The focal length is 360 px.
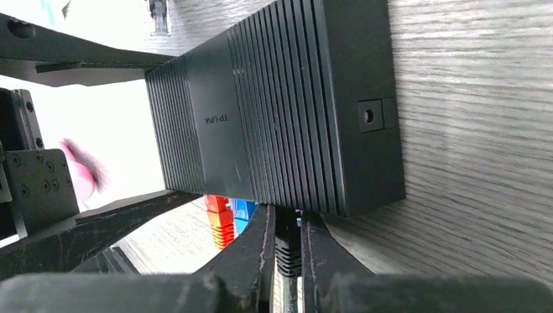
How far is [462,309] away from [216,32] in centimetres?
18.5

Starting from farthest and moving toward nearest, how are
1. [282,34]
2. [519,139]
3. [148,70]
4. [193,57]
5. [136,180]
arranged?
[136,180] > [148,70] > [193,57] > [282,34] > [519,139]

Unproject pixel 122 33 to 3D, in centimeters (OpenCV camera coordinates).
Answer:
(-12.4, -10.0, 30.5)

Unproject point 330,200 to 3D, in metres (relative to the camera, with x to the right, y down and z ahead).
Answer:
(0.016, 0.013, 0.105)

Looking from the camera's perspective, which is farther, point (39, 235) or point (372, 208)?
point (39, 235)

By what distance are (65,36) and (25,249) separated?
0.303ft

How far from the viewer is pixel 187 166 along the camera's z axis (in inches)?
7.15

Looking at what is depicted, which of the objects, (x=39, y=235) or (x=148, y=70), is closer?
(x=39, y=235)

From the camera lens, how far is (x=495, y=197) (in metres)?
0.093

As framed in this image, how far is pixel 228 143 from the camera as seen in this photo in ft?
0.480

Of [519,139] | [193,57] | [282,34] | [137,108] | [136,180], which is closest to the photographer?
[519,139]

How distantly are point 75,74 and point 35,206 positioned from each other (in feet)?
0.219

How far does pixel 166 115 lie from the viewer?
7.45 inches

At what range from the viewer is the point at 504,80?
0.287 feet

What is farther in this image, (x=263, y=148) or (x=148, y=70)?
(x=148, y=70)

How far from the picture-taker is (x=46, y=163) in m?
0.196

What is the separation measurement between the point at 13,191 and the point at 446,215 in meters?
0.181

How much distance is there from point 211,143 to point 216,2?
0.251 ft

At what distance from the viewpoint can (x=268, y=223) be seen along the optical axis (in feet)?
0.391

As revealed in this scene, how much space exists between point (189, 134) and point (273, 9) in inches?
3.14

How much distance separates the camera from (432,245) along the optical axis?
11.0 cm

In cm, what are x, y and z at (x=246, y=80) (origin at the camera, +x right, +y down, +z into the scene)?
(-1.0, -2.6, 12.9)

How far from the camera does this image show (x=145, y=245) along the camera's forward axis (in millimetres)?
363
